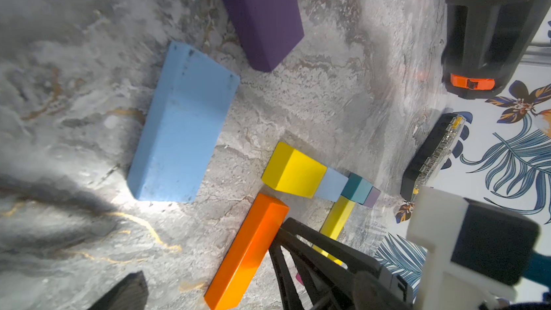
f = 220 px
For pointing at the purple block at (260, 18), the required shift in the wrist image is up.
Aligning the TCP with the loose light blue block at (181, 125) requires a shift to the left.
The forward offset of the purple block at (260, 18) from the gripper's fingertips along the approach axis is 2 inches.
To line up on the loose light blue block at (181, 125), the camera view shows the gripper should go up.
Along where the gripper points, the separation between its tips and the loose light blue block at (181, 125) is 1 inch.
